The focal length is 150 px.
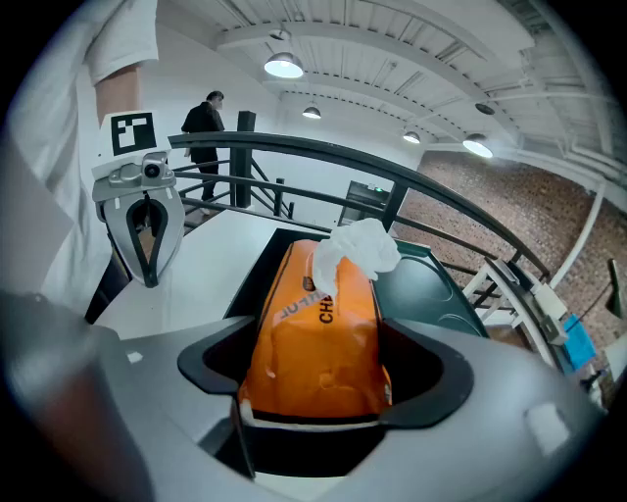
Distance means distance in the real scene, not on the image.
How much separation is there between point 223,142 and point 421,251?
87.4 cm

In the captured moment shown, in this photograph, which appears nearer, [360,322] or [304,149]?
[360,322]

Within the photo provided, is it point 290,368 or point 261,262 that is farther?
point 261,262

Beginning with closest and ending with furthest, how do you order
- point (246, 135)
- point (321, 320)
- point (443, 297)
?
1. point (321, 320)
2. point (443, 297)
3. point (246, 135)

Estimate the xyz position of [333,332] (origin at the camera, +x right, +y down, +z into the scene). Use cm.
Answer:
(1.1, 5.0, 8.0)

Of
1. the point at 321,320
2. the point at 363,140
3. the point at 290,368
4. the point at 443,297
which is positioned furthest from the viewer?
the point at 363,140

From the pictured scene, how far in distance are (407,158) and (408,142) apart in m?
0.473

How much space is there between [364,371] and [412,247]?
0.264m

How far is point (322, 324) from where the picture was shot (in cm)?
8.3

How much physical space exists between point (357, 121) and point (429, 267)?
4733 mm

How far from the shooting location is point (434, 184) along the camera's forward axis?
581 millimetres

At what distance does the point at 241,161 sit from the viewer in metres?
1.441

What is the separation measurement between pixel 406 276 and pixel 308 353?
0.596ft

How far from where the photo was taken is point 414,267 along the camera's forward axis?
0.215 metres

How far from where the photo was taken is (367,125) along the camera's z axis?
10.718ft

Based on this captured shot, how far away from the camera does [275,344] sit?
0.071m

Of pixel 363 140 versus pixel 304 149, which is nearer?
pixel 304 149

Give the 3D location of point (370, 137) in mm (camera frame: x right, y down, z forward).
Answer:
(1577, -3114, 3461)

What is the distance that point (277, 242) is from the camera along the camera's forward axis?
8.68 inches

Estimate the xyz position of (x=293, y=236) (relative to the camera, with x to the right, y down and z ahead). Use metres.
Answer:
(-0.033, -0.018, 0.228)

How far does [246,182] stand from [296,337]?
2.610 feet

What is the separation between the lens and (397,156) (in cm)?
365.9

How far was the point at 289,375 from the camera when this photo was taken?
0.198 feet
